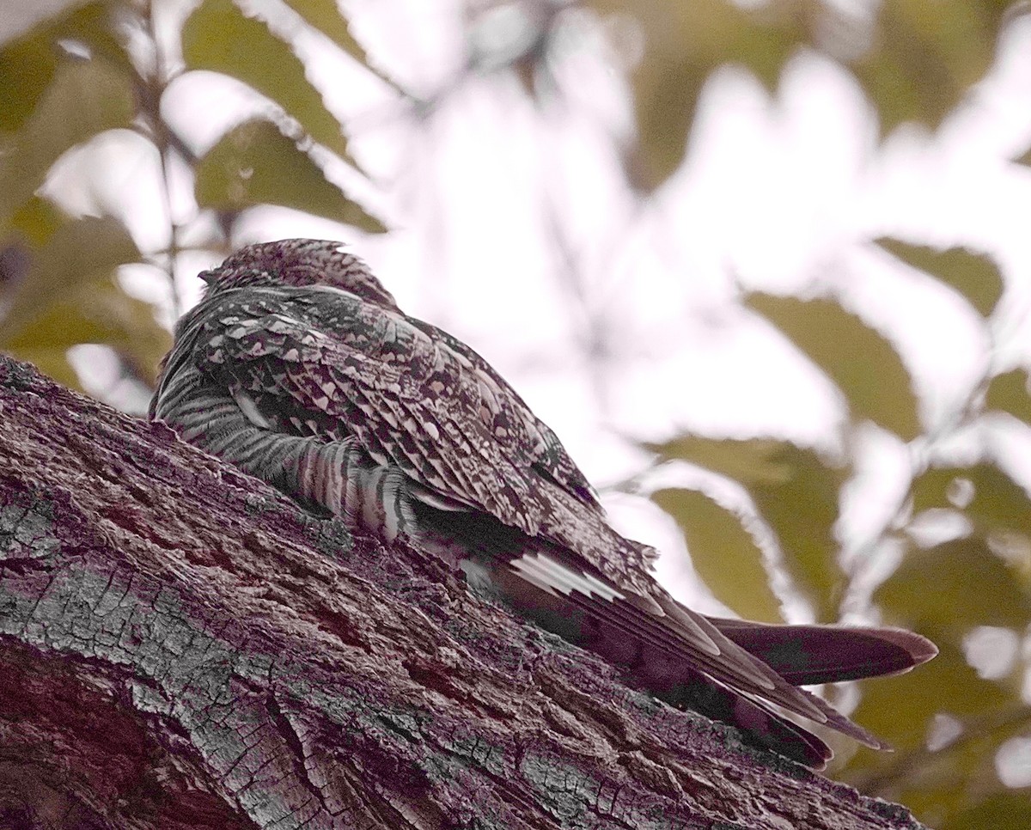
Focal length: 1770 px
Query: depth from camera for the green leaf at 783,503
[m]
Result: 0.510
